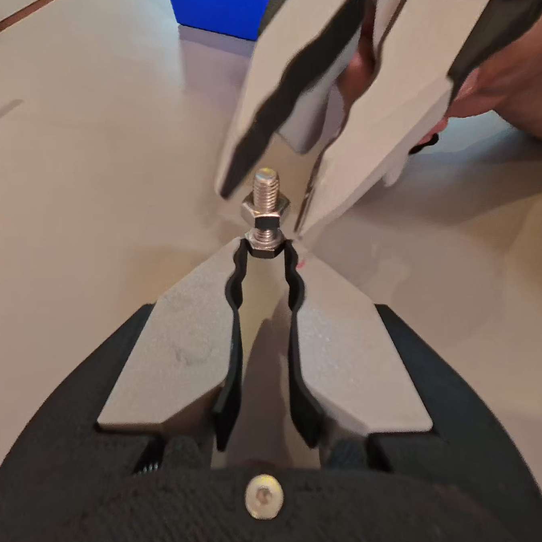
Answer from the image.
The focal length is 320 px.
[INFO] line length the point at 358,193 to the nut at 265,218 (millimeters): 34
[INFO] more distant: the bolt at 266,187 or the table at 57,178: table
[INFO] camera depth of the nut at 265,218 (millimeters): 120
